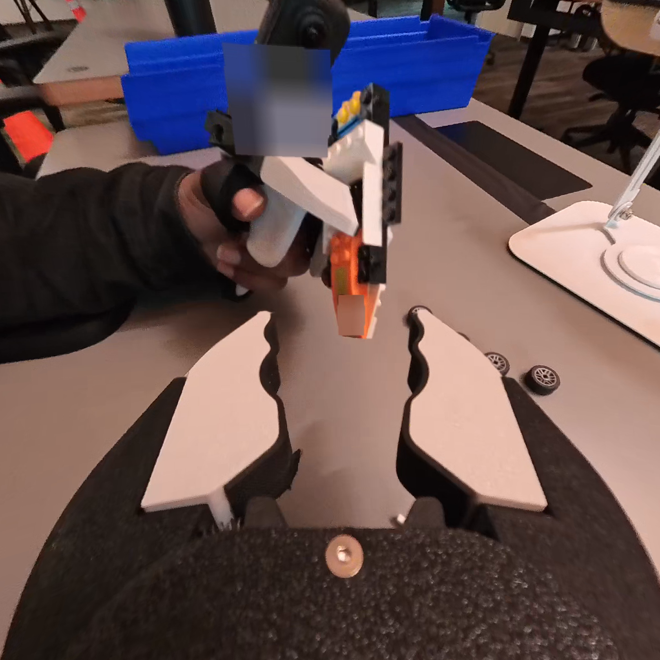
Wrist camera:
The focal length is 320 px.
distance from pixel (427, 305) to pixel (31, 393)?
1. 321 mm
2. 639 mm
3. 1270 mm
1
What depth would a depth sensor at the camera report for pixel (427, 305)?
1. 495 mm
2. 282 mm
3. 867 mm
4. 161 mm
2
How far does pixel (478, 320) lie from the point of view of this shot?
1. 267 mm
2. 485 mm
1
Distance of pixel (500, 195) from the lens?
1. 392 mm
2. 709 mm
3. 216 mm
1
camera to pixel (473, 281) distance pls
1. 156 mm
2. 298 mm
2
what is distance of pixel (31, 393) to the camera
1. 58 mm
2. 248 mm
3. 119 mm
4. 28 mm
2
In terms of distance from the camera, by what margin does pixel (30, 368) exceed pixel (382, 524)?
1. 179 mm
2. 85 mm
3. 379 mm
2
